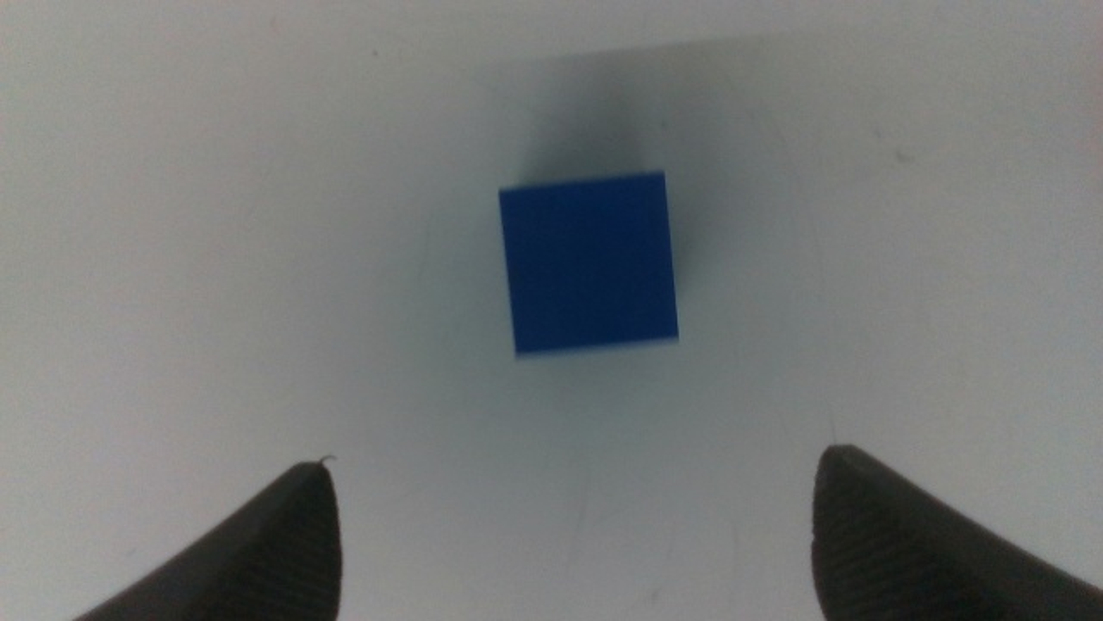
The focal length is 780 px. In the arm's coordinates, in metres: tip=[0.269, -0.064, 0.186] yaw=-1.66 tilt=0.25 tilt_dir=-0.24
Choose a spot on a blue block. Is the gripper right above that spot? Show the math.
Blue block: pixel (583, 226)
Going straight down, the gripper lands at: (550, 366)
Offset right in the picture ~ 0.010 m
Offset up in the picture ~ 0.042 m
Picture right, in the arm's axes = (cos(yaw), sin(yaw)) = (cos(-1.66), sin(-1.66)) = (-0.089, -0.996)
Picture up, in the arm's axes = (-sin(yaw), cos(yaw)) = (0.996, -0.089)
Move = offset right * picture right + offset up * picture up = 0.010 * (-0.089, -0.996) + 0.042 * (0.996, -0.089) = (0.041, -0.014) m
New position = tip + move = (0.269, -0.064) + (0.041, -0.014) = (0.310, -0.078) m
Distance to move = sqrt(0.041**2 + (-0.014)**2) = 0.043 m
Lined up (within 0.02 m)? 0.043 >= 0.02, so no
